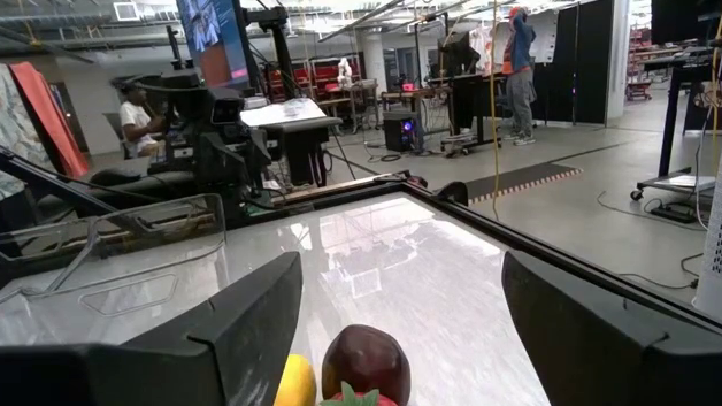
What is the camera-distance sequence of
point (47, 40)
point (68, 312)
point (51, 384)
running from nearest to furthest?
point (51, 384) → point (68, 312) → point (47, 40)

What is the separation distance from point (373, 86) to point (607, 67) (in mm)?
2813

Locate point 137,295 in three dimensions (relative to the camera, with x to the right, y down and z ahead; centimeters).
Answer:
(-30.8, 12.7, 51.2)

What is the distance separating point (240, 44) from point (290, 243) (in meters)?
0.645

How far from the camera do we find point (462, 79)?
425.5cm

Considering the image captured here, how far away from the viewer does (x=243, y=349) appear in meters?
0.070

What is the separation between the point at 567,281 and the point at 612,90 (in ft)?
18.003

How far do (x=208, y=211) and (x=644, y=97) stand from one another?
21.019 feet

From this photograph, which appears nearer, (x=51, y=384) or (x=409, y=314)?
(x=51, y=384)

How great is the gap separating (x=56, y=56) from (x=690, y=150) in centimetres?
630.3

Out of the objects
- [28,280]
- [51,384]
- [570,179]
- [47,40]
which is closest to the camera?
[51,384]

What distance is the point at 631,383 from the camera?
0.060m

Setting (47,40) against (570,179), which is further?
(47,40)

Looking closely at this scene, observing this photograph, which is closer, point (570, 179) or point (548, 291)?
point (548, 291)

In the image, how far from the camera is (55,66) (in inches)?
159.42

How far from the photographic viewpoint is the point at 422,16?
479.9cm

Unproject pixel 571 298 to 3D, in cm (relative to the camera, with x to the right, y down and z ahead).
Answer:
(4.3, 1.9, 7.4)

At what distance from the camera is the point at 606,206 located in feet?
8.509

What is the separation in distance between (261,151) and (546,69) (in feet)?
17.257

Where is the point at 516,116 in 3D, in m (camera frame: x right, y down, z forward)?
(1.894, -1.049, 4.502)

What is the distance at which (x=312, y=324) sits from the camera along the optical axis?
402 millimetres

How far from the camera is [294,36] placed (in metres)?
4.623

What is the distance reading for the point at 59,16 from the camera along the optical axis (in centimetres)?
402.4
